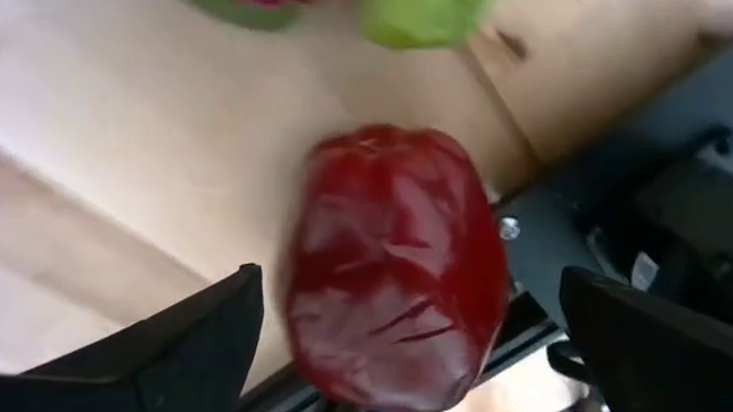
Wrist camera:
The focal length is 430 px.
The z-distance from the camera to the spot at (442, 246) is 12.0 centimetres.
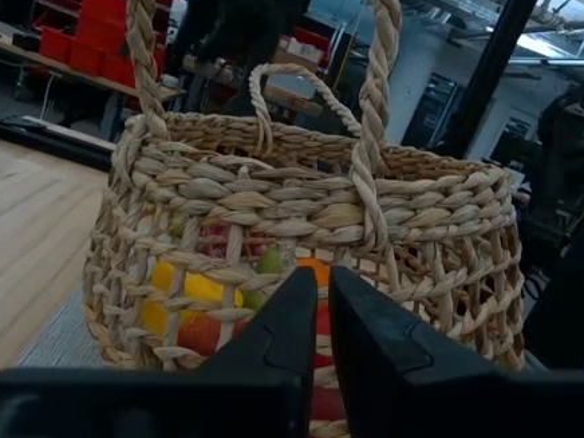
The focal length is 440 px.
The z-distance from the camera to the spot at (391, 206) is 16.3 centimetres.
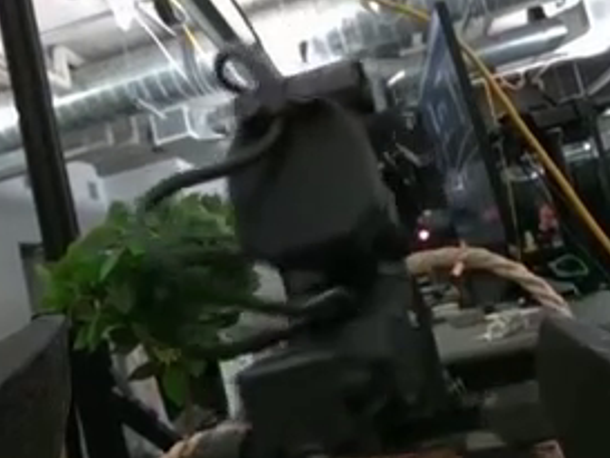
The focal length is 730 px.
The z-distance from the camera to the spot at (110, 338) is 65.9 centimetres.
